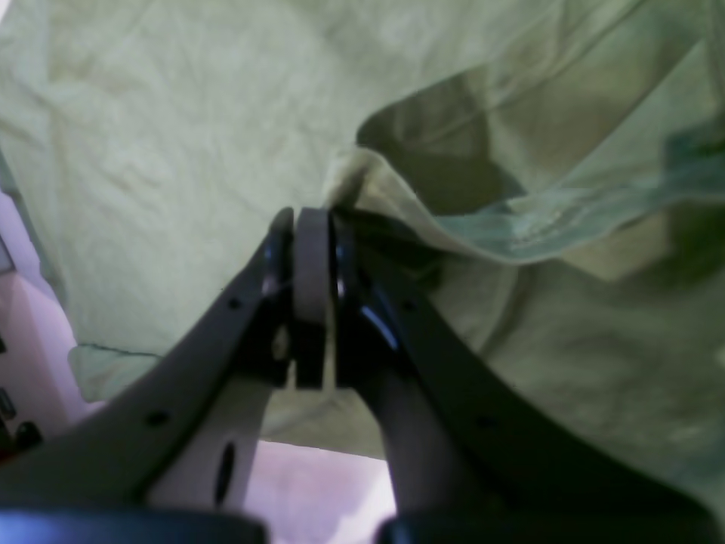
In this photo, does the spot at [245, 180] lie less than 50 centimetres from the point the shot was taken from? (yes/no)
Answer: Yes
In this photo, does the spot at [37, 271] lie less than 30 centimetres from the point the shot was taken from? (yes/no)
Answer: No
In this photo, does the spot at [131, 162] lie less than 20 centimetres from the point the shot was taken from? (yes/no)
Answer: No
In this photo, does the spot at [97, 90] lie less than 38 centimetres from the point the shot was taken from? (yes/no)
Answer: Yes
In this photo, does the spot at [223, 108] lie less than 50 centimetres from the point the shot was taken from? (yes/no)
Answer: Yes
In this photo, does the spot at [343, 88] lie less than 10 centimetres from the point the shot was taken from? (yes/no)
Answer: No
